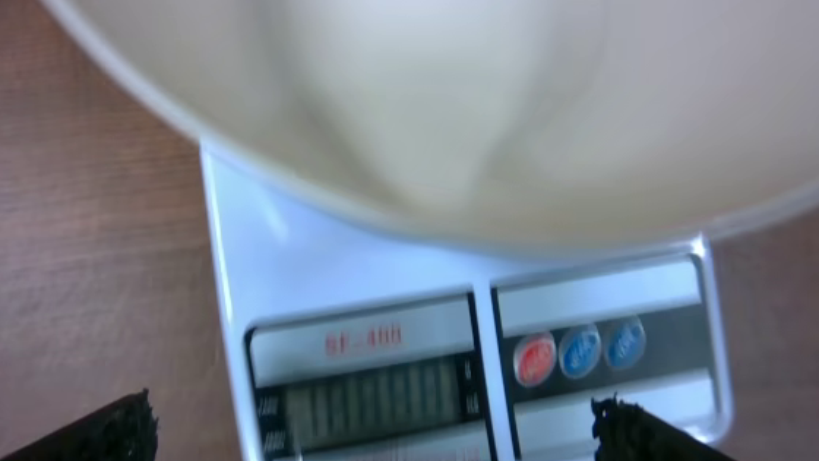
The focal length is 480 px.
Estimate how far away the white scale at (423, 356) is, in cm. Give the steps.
Physical span ~ 14.9 cm
Edges: (225, 341), (713, 280)
Span in the image = sqrt((713 - 225)**2 + (341 - 280)**2) = 492 px
Distance = focal length * physical span / span in the image = 480 * 14.9 / 492 = 14.5 cm
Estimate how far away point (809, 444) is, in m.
0.166
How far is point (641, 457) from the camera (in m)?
0.085
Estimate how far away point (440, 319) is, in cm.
13.9
